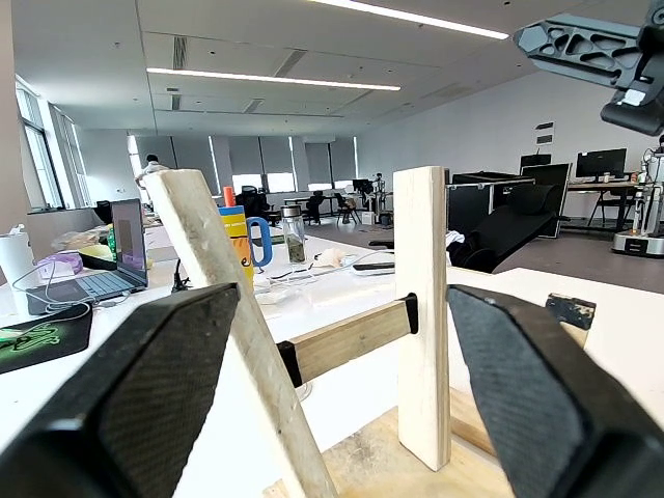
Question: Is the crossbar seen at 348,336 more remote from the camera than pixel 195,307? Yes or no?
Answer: Yes.

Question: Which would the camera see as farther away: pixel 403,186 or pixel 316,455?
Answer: Pixel 403,186, it's more distant.

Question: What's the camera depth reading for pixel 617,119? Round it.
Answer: About 18 cm from the camera.

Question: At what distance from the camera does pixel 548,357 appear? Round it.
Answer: That's 6 cm.

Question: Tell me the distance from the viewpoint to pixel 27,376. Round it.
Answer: Approximately 45 cm.

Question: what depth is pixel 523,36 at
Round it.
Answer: About 20 cm from the camera.

